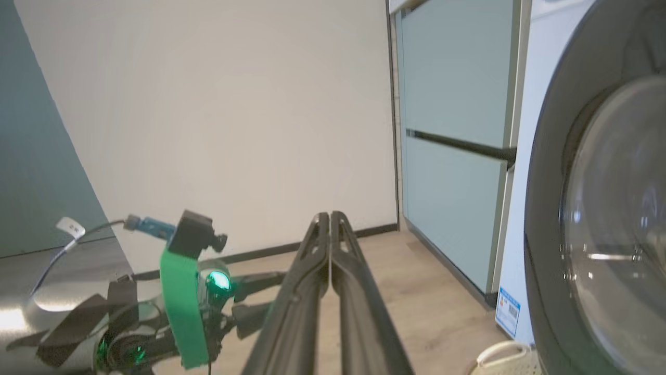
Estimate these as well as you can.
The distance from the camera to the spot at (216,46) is 92 centimetres.
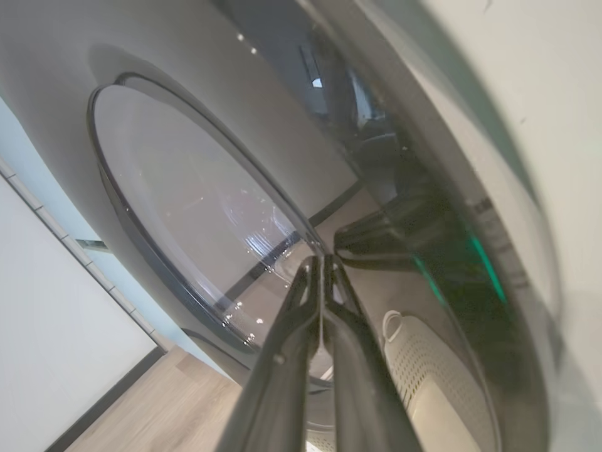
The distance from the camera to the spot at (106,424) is 79 centimetres.
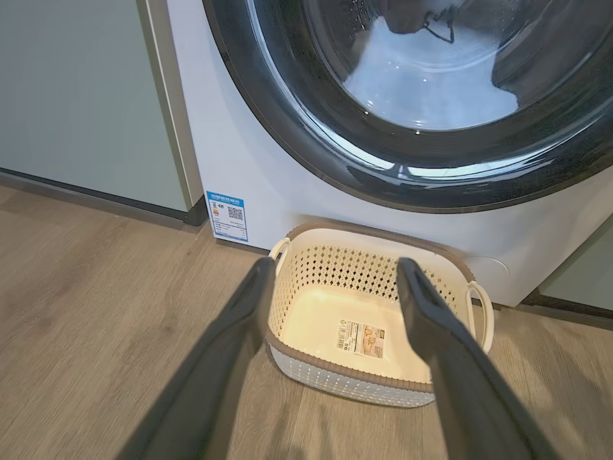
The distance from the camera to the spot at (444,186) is 37 centimetres.
